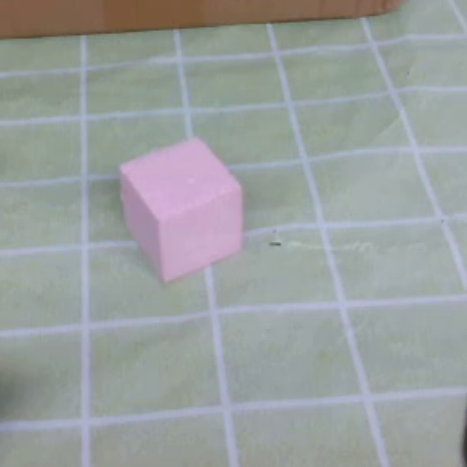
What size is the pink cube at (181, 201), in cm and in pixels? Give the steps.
Actual size ≈ 5.0 cm
Edge pixels: (160, 149), (208, 265)
Apparent size = √((208 − 160)² + (265 − 149)²) = 126 px
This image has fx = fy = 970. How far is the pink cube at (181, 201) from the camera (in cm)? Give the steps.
Distance from the camera = focal length × actual size / apparent size = 970 × 5.0 / 126 = 38.5 cm
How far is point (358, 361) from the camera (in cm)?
35.4
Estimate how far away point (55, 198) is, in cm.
42.3
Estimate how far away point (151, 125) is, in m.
0.46
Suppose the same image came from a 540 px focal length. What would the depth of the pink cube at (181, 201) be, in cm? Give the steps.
Distance from the camera = focal length × actual size / apparent size = 540 × 5.0 / 126 = 21.4 cm
